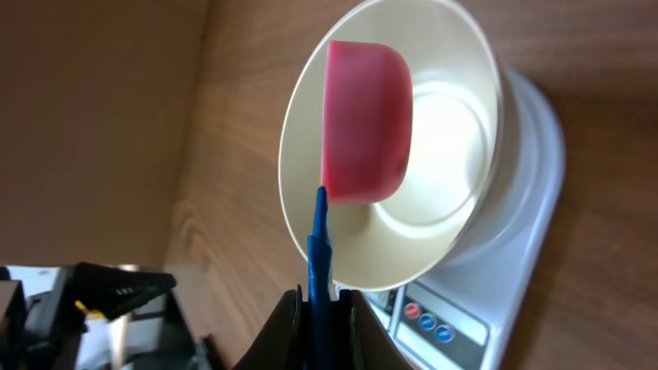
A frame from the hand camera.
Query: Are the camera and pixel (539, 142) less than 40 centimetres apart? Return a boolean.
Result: True
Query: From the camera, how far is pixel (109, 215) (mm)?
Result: ~830 millimetres.
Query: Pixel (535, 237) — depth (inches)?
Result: ~7.4 inches.
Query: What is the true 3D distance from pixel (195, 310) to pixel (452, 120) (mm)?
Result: ~659 millimetres.
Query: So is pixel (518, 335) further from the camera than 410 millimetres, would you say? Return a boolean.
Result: False
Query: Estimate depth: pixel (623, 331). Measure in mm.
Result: ~170 millimetres.
